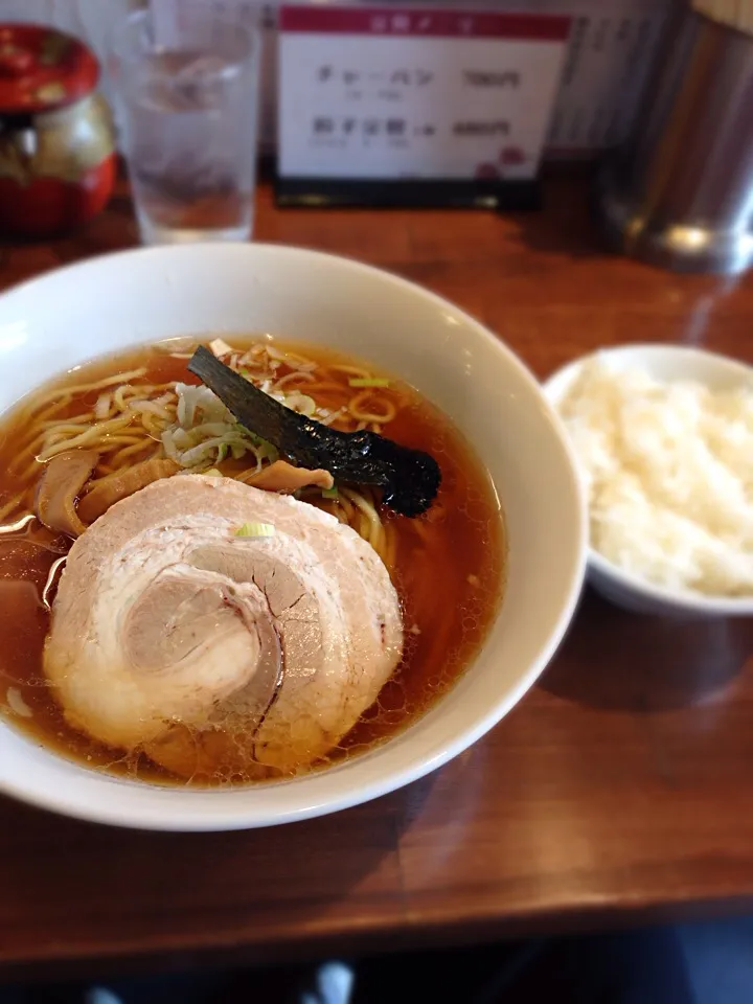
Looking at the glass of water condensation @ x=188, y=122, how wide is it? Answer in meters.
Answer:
~0.062 meters
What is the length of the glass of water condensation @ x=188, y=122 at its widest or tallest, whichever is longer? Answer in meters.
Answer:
~0.109 meters
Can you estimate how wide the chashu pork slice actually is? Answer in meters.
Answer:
~0.113 meters
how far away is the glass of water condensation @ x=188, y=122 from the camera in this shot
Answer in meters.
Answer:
~0.522 meters
